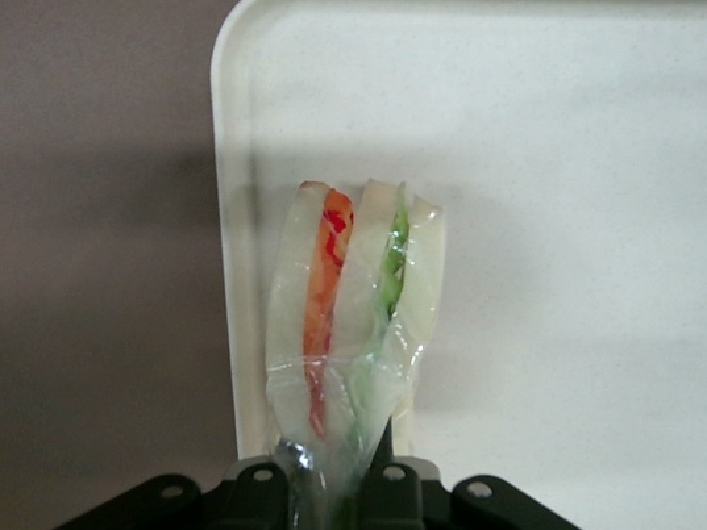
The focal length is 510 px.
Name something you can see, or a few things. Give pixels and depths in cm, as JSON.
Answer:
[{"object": "sandwich", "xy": [353, 318], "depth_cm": 13.3}]

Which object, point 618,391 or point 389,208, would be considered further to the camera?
point 618,391

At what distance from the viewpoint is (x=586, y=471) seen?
8.90 inches

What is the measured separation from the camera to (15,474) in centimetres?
25.3

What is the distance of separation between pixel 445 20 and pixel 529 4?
0.03m

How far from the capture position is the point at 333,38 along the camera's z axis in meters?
0.19

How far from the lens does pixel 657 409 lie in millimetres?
215

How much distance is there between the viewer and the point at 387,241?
5.73 inches

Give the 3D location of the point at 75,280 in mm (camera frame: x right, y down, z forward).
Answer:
(-118, 7, 223)

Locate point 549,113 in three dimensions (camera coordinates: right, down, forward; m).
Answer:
(0.073, -0.057, 0.187)

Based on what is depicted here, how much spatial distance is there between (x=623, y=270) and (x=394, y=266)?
114 mm

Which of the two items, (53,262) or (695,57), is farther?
(53,262)

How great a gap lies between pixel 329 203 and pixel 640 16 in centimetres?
13.1

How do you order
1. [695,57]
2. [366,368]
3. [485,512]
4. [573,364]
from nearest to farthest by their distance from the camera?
[485,512], [366,368], [695,57], [573,364]

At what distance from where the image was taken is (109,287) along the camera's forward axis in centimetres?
22.2

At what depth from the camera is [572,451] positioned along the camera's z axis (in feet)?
0.73

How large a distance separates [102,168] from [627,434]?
9.84 inches

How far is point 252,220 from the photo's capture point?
0.677ft
